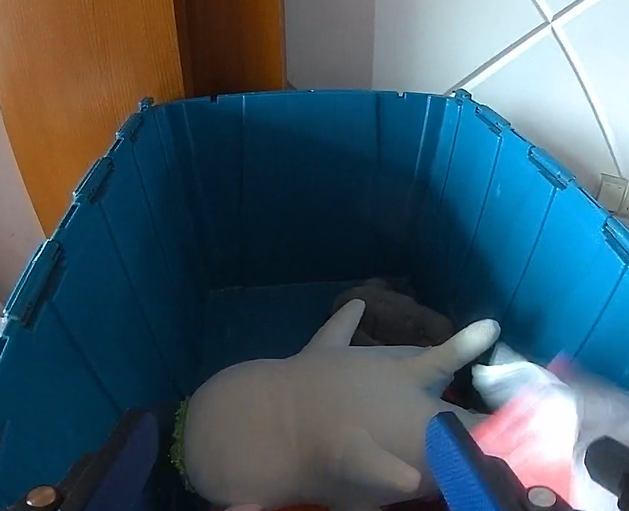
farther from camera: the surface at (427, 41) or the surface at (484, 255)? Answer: surface at (427, 41)
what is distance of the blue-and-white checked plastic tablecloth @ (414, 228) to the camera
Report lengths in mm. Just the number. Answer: not in view
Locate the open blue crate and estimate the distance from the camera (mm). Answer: (130, 282), 302 mm
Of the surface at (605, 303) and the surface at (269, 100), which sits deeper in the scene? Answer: surface at (269, 100)
